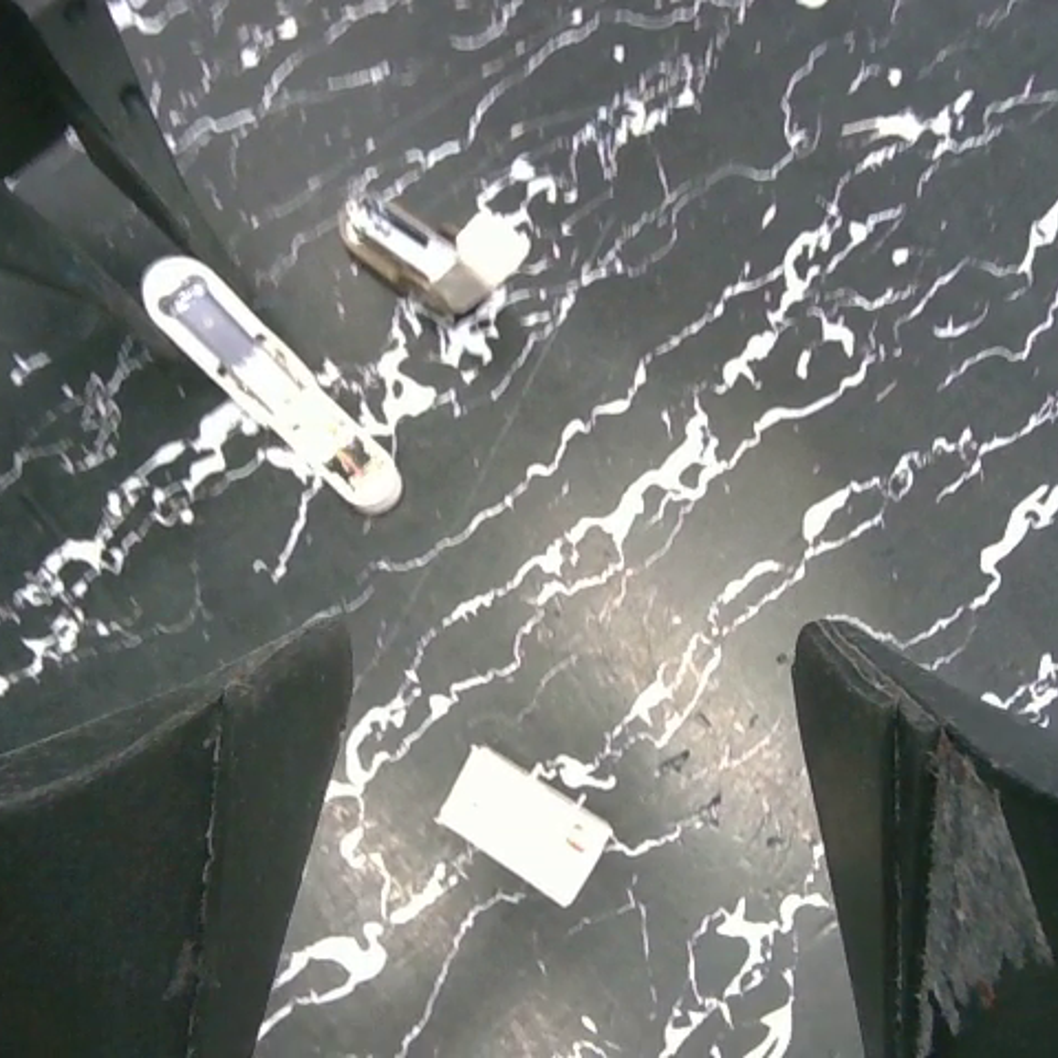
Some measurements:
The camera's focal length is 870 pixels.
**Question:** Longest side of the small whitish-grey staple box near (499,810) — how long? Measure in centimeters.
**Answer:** 5.6 centimetres

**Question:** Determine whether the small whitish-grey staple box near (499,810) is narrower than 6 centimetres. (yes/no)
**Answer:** yes

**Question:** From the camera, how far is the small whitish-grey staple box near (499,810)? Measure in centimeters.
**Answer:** 29.9 centimetres

